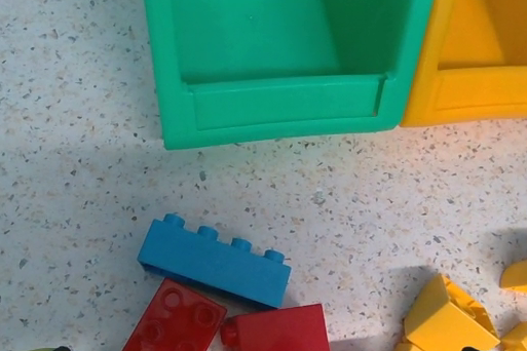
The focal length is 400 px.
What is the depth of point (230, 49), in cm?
23.0
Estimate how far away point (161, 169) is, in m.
0.208
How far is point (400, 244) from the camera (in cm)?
22.2
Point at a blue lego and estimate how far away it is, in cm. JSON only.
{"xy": [175, 252], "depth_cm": 16.8}
